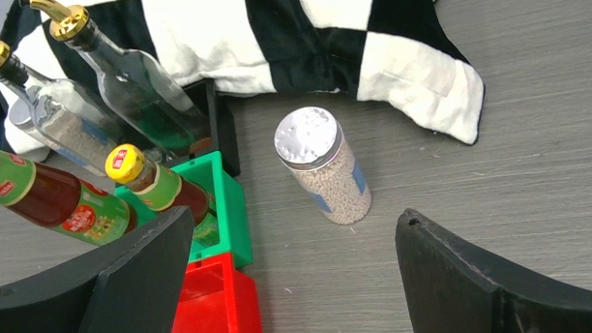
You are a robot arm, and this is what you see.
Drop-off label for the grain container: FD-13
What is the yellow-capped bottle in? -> The green bin.
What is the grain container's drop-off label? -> The grain container's drop-off label is FD-13.
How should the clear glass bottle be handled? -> Gently and upright, since glass can break.
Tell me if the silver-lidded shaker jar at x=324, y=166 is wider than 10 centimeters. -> No.
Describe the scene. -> A gripper with two dark fingers is above a grey wood-look surface, where a clear container of pale grains stands. To the left, bottles and another container are grouped around green, red and black bins. A black and white checked cloth lies along the top.
